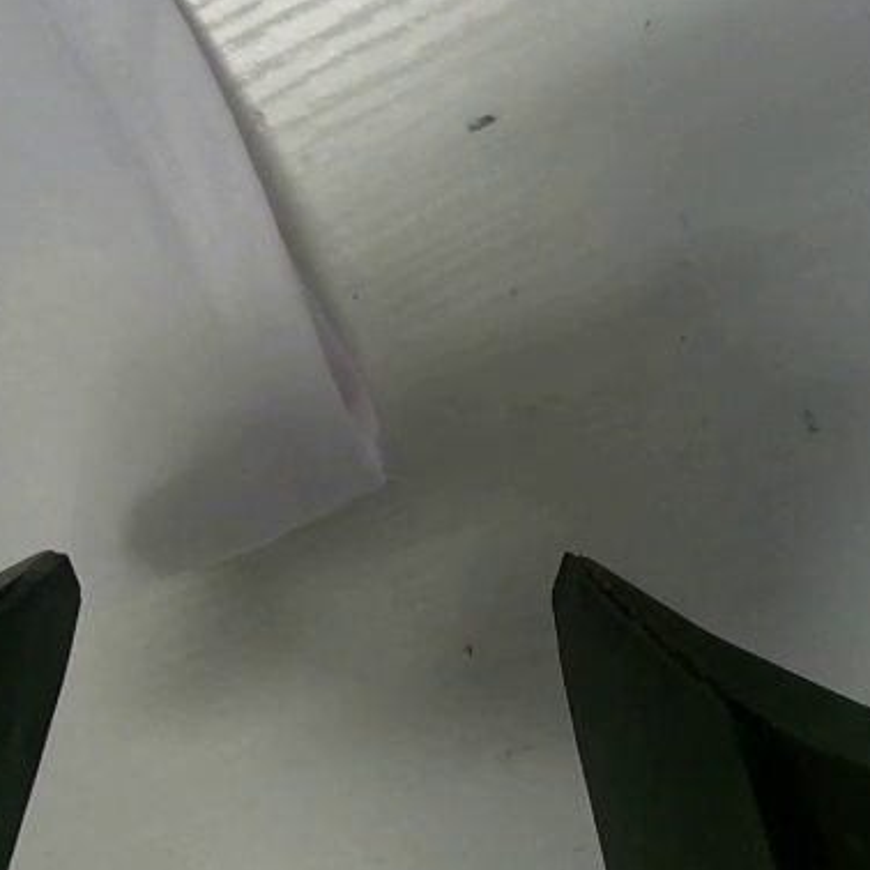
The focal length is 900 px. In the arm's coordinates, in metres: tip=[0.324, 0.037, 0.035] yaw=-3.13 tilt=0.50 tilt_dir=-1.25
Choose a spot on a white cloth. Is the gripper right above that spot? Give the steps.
White cloth: at (307, 452)
Spot straight below the gripper: (341, 515)
Offset right in the image ≈ -0.007 m
Offset up in the image ≈ 0.013 m
Image right, in the arm's axes = (cos(yaw), sin(yaw)) = (cos(-3.13), sin(-3.13)) = (-1.000, -0.012)
Image up, in the arm's axes = (-sin(yaw), cos(yaw)) = (0.012, -1.000)
Move = offset right × image right + offset up × image up = -0.007 × (-1.000, -0.012) + 0.013 × (0.012, -1.000) = (0.007, -0.013) m
Goal = tip + move = (0.324, 0.037) + (0.007, -0.013) = (0.331, 0.024) m
Length of the move = √(0.007² + (-0.013)²) = 0.015 m
Lined up (within 0.02 m)? 0.015 < 0.02, so yes
